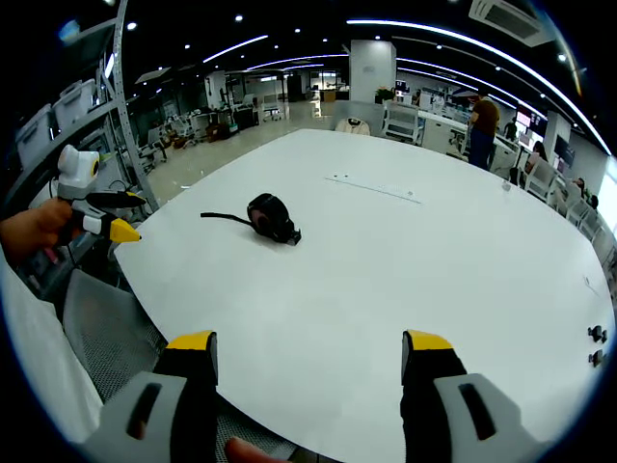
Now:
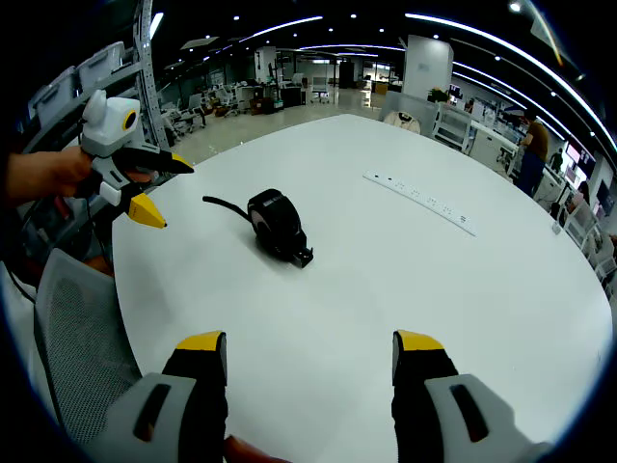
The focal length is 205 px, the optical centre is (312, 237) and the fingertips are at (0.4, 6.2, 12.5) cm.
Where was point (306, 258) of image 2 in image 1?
[296, 237]
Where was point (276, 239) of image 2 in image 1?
[273, 227]
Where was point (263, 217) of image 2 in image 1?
[263, 212]
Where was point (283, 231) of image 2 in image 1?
[278, 220]
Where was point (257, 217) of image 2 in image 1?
[257, 214]
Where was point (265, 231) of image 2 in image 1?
[264, 223]
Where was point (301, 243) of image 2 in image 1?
[290, 228]
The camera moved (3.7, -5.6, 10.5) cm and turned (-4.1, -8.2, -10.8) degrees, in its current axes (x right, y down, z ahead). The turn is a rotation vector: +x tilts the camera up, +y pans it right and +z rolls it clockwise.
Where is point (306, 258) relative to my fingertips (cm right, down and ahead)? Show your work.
Same point in image 1: (296, 237)
Lens distortion: small
Without the rotation = (296, 237) rotated by (4.1, 8.2, 10.8) degrees = (327, 222)
Parallax in y = 222 − 258 = -36 px
Pixels from centre = 222 − 237 = -15 px
Depth = (focal length × move down − pixels from centre × move ahead) / parallax = (205 × (-5.6) − (-15) × 10.5) / (-36) = (-1148 − (-157.5)) / (-36) = -990.5 / (-36) = 27.5 cm
Right of the camera = (x − centre x) × depth / focal length = (306 − 312) × 27.5 / 205 = -0.8 cm
Down from the camera = (y − centre y) × depth / focal length = (258 − 237) × 27.5 / 205 = 2.8 cm
Offset = (right, down, depth) − fingertips = (-0.8, 2.8, 27.5) − (0.4, 6.2, 12.5) = (-1.2, -3.4, 15.0) cm
If I closed now, would that point be between the fingertips? no
